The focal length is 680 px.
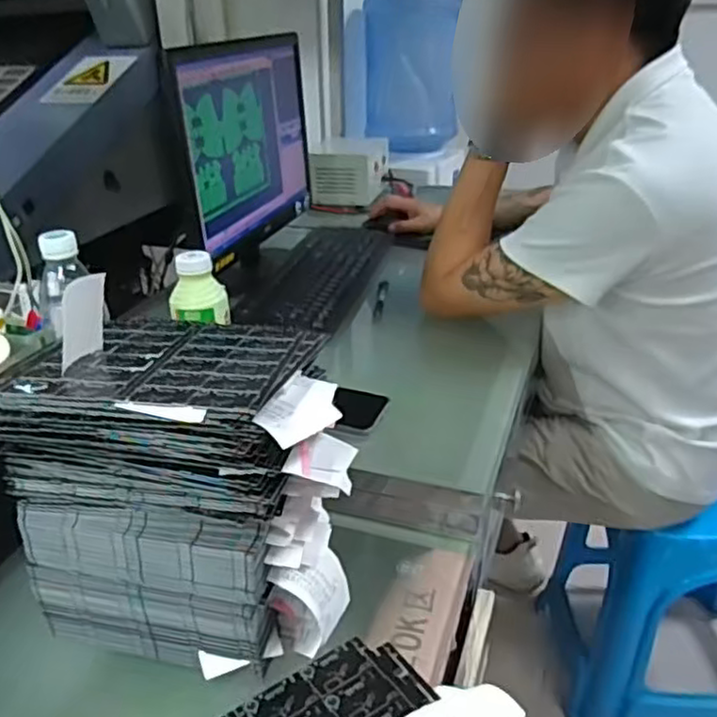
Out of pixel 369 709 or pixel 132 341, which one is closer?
pixel 369 709

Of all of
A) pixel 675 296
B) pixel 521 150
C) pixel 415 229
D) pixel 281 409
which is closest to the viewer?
pixel 281 409

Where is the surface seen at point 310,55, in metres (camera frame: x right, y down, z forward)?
(-0.112, -0.696, 1.588)

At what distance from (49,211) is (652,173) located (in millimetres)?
1064

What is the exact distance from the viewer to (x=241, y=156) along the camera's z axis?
3.363 ft

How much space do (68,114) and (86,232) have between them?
0.243 metres

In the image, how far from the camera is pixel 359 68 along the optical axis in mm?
1762

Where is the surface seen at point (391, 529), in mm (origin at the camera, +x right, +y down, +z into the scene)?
(29, 151, 605)

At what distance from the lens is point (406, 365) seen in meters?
1.014

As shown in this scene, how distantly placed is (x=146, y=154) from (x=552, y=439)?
108.9cm

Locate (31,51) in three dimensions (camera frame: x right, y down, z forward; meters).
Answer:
(-0.735, -0.689, 1.504)

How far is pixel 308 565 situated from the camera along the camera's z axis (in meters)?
0.461

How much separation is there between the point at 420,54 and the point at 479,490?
1.399m

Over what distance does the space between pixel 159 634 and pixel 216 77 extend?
0.755 meters

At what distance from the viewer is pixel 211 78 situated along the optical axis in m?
0.929

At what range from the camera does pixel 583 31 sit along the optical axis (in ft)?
2.953

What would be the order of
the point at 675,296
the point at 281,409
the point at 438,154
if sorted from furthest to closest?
the point at 438,154 → the point at 675,296 → the point at 281,409

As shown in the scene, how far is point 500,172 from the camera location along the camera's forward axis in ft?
3.142

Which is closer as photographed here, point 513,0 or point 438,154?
point 513,0

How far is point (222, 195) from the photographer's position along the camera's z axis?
97.8cm

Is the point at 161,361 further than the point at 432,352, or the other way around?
the point at 432,352

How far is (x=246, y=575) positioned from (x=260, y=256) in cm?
79.9

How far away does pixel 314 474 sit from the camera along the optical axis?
0.427m
